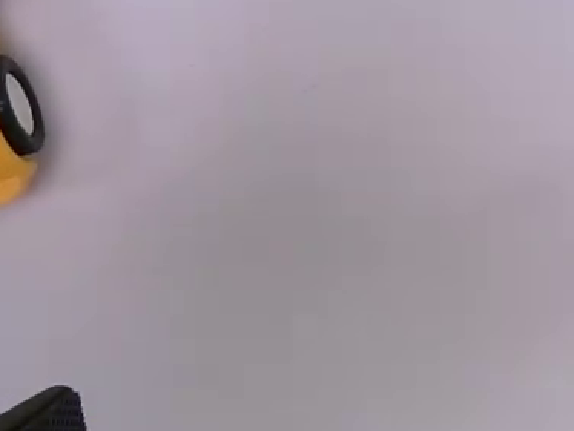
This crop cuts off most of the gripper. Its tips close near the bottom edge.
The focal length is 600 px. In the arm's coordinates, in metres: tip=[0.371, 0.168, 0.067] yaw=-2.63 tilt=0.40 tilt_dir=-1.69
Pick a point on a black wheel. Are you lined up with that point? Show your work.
Black wheel: at (14, 103)
Where the gripper would land: (296, 267)
Error right in the picture ~ -0.073 m
Error up in the picture ~ 0.052 m
Picture right, in the arm's axes = (cos(yaw), sin(yaw)) = (cos(-2.63), sin(-2.63)) = (-0.872, -0.490)
Picture up, in the arm's axes = (-sin(yaw), cos(yaw)) = (0.490, -0.872)
Move = error right * picture right + error up * picture up = -0.073 * (-0.872, -0.490) + 0.052 * (0.490, -0.872) = (0.089, -0.010) m
Target = tip + move = (0.371, 0.168) + (0.089, -0.010) = (0.460, 0.158) m
Length of the move = sqrt(0.089**2 + (-0.010)**2) = 0.090 m
Lined up (within 0.02 m)? 0.090 >= 0.02, so no
